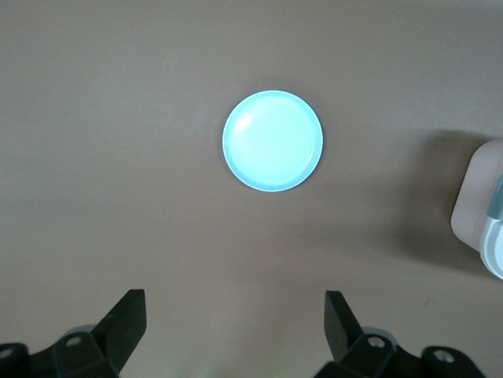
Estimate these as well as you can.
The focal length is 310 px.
- In your own frame, how far and which ways do you need to move to touch the blue plate @ (273,135)? No need to be exact.
- 0.05m to the right, 0.13m up and 0.42m forward
